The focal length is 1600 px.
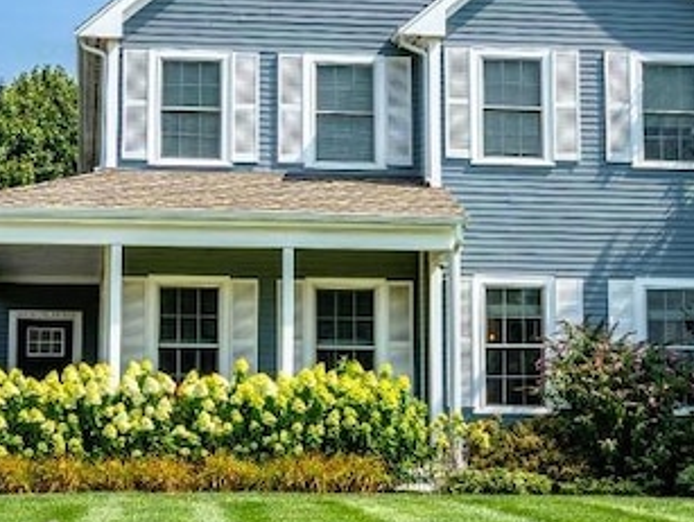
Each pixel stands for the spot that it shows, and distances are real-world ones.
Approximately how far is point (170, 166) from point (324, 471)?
488 centimetres

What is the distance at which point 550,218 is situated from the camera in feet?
63.7

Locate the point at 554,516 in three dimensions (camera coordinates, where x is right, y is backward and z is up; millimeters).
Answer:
(1650, -12866, -2030)

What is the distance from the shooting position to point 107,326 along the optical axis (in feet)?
60.5

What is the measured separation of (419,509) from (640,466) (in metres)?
5.24

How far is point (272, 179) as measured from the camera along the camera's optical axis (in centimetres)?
1903

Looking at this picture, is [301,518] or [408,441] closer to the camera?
[301,518]

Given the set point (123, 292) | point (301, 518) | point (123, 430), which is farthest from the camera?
point (123, 292)

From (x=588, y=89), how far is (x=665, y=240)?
6.75 ft

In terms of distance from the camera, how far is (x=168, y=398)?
54.2 feet

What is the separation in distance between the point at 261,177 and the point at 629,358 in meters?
4.78

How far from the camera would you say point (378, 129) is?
64.6 ft

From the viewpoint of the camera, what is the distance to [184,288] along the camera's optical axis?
19244 millimetres

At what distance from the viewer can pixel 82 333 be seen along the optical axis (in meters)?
22.5

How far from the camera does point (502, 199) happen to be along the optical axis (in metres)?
19.4

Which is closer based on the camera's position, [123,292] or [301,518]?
[301,518]

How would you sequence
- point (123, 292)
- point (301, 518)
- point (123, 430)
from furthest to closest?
point (123, 292) > point (123, 430) > point (301, 518)

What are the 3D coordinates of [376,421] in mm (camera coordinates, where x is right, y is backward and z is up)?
(306, -16865, -1682)

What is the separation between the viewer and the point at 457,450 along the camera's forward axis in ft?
58.2

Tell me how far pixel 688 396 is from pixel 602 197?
104 inches

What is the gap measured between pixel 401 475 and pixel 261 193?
3588mm

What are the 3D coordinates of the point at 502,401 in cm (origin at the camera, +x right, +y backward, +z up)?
(183, -1900, -165)

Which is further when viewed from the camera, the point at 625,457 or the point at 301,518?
the point at 625,457
